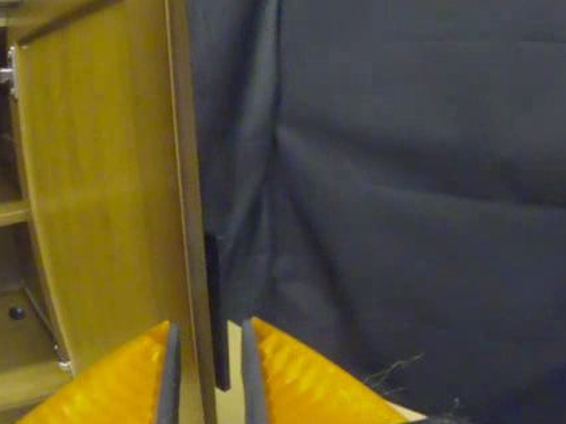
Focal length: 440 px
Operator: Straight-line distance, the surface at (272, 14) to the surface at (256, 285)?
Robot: Around 79.0 cm
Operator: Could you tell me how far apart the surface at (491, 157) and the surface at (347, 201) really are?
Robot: Around 33.5 cm
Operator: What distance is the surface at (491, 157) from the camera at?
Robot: Around 73.2 cm
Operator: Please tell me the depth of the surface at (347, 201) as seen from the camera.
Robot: Around 93.9 cm
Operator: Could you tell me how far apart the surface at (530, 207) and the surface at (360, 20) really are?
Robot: Around 54.9 cm
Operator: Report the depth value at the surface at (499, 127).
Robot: Around 71.0 cm
